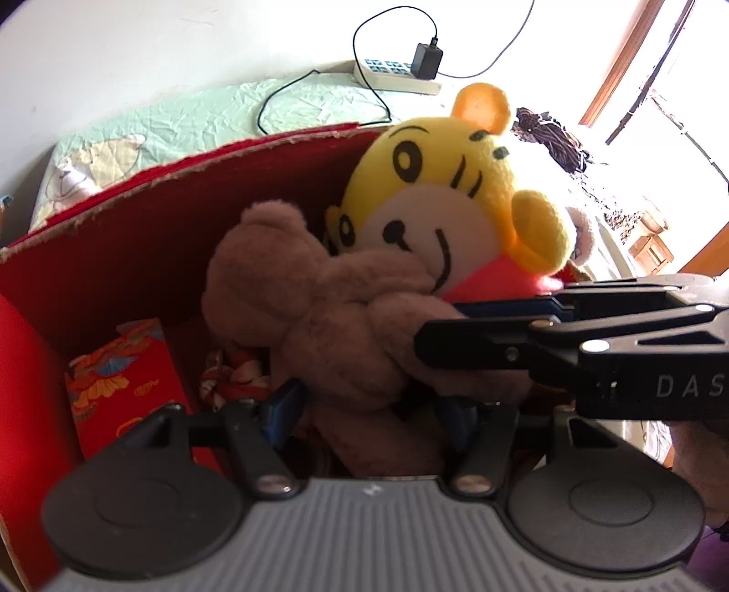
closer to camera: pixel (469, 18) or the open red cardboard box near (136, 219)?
open red cardboard box near (136, 219)
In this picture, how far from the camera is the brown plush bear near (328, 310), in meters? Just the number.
0.138
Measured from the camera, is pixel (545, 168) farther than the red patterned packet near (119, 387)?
Yes.
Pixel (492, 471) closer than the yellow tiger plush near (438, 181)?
Yes.
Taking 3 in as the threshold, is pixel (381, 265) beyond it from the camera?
Yes.
